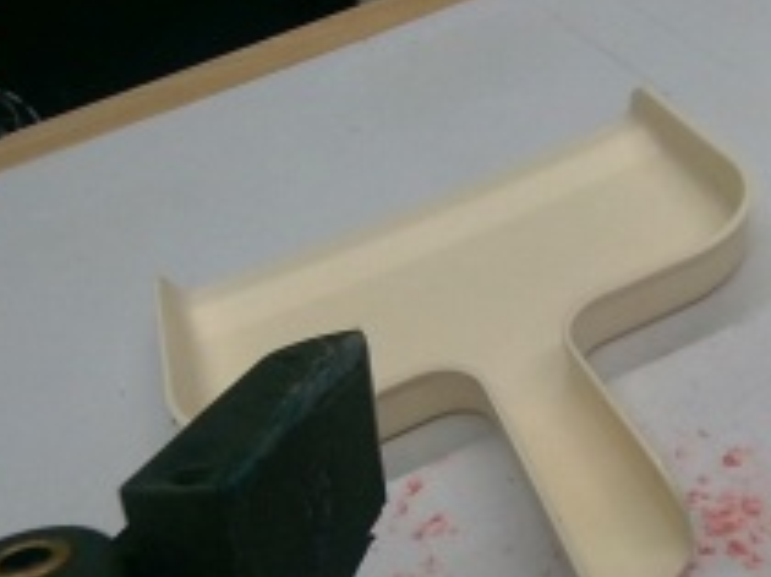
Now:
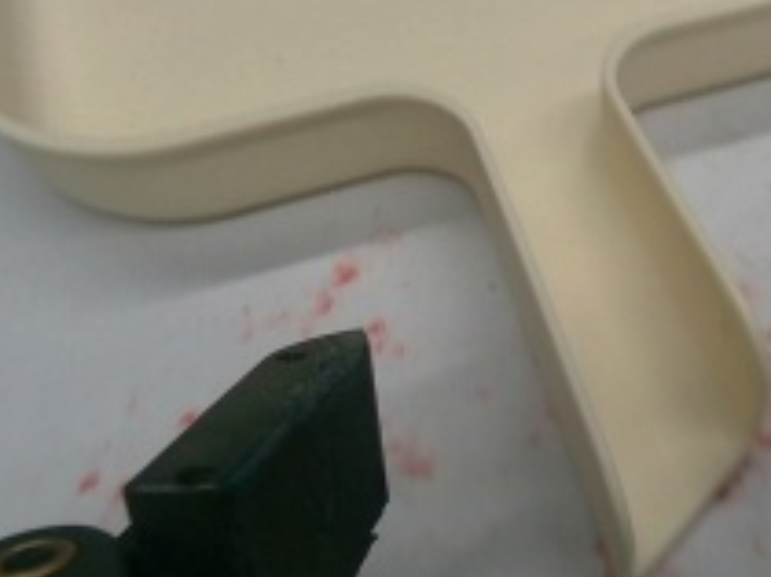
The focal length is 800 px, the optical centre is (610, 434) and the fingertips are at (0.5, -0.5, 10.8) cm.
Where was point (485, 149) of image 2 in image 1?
[490, 392]
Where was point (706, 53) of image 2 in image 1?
[634, 303]
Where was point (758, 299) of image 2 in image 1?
[689, 457]
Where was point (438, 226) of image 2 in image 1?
[471, 445]
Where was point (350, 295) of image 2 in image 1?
[418, 501]
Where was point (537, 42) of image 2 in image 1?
[523, 316]
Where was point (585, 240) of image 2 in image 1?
[568, 438]
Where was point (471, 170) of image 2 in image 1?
[486, 406]
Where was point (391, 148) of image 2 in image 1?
[437, 401]
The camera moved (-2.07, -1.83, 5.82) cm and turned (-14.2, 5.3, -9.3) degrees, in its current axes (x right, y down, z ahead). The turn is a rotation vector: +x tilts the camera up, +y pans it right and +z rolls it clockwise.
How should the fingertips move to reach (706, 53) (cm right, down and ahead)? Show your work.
Same point in image 1: (634, 303)
Lens distortion: small
Without the rotation = (634, 303) rotated by (14.2, -5.3, 9.3) degrees = (598, 87)
Disparity in x = 598 - 706 = -108 px
Pixels from centre = 598 - 610 = -12 px
Depth = (focal length · move right - pixels from centre · move ahead) / disparity = (800 · (-2.07) - (-12) · 5.82) / (-108) = (-1656 - (-69.84)) / (-108) = -1586.16 / (-108) = 14.7 cm
Right of the camera = (x - centre x) · depth / focal length = (706 - 610) · 14.7 / 800 = 1.8 cm
Down from the camera = (y - centre y) · depth / focal length = (53 - 434) · 14.7 / 800 = -7.0 cm
From the fingertips = (right, down, depth) - fingertips = (1.8, -7.0, 14.7) - (0.5, -0.5, 10.8) = (1.3, -6.5, 3.9) cm
Between the fingers? no
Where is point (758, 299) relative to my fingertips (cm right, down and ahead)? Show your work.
Same point in image 1: (689, 457)
Lens distortion: small
Without the rotation = (689, 457) rotated by (14.2, -5.3, 9.3) degrees = (627, 264)
Disparity in x = 627 - 758 = -131 px
Pixels from centre = 627 - 610 = 17 px
Depth = (focal length · move right - pixels from centre · move ahead) / disparity = (800 · (-2.07) - 17 · 5.82) / (-131) = (-1656 - 98.94) / (-131) = -1754.94 / (-131) = 13.4 cm
Right of the camera = (x - centre x) · depth / focal length = (758 - 610) · 13.4 / 800 = 2.5 cm
Down from the camera = (y - centre y) · depth / focal length = (299 - 434) · 13.4 / 800 = -2.3 cm
From the fingertips = (right, down, depth) - fingertips = (2.5, -2.3, 13.4) - (0.5, -0.5, 10.8) = (2.0, -1.8, 2.6) cm
Between the fingers? no
